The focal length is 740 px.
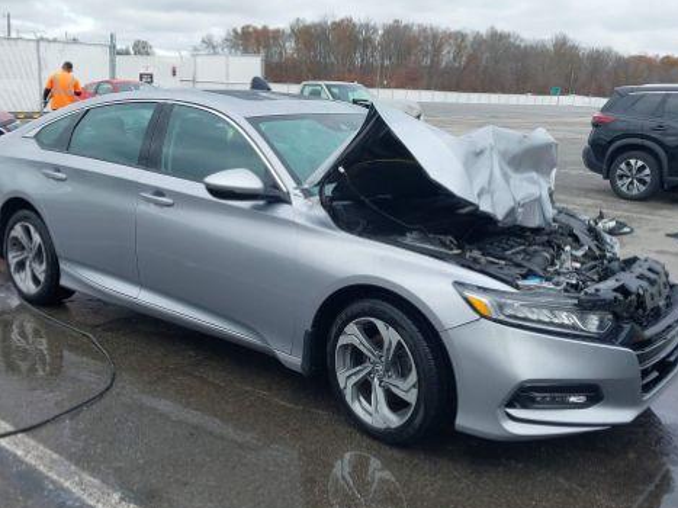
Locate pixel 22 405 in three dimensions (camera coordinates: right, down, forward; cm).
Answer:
(-164, 78, 387)

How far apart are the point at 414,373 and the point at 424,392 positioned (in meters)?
0.10

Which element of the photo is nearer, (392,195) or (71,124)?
(392,195)

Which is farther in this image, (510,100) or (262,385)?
(510,100)

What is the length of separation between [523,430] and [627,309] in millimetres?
724

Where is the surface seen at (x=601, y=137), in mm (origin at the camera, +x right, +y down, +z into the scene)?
(4134, -1839, 11496)

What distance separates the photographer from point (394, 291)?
3.35 m

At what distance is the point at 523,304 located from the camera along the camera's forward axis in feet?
10.3

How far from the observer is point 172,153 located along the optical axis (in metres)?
4.44

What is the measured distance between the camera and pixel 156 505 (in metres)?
3.04

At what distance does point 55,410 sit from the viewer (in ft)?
12.6

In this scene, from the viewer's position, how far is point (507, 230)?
4.03m

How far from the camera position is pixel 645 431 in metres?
3.76

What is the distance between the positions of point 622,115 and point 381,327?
363 inches

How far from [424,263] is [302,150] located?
3.98 ft

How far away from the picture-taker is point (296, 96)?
5.13 metres

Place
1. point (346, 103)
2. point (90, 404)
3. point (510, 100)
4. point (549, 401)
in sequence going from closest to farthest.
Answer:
point (549, 401) → point (90, 404) → point (346, 103) → point (510, 100)

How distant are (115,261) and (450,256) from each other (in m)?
2.28

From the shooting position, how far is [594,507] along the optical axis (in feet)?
10.2

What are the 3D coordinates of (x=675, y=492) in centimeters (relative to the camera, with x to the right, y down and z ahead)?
(147, 104, 324)

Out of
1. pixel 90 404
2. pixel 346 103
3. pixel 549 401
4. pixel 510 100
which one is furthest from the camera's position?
pixel 510 100

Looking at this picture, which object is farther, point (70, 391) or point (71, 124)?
point (71, 124)

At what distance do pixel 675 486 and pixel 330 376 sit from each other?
1649mm
